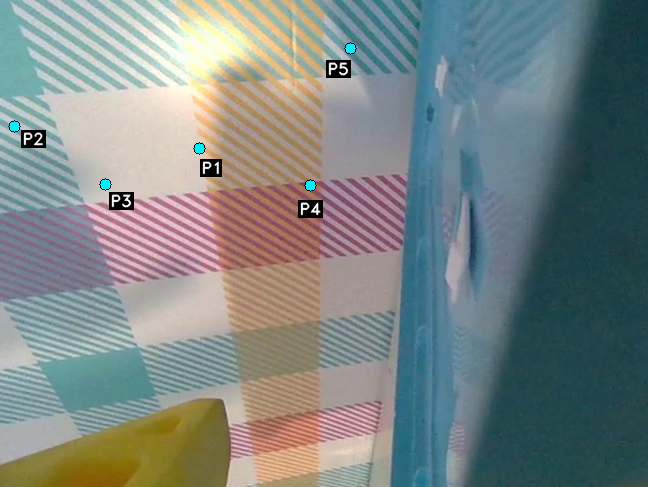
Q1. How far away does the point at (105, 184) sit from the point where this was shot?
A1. Roughly 38.2 centimetres.

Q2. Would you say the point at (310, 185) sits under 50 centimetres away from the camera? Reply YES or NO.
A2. YES.

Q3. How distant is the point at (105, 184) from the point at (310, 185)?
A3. Roughly 15.0 centimetres.

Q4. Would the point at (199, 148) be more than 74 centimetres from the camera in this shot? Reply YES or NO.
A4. NO.

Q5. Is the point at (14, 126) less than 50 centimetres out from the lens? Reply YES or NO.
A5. YES.

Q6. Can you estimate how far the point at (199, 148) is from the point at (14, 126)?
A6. Roughly 11.5 centimetres.

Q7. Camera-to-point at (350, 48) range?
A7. Roughly 34.6 centimetres.

